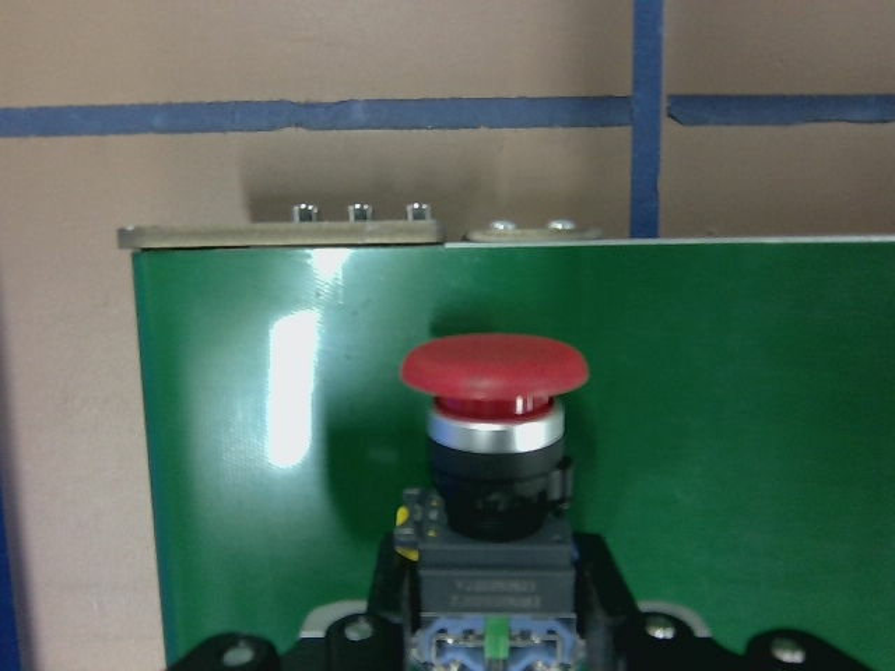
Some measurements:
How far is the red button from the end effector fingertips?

roughly 5.6 centimeters

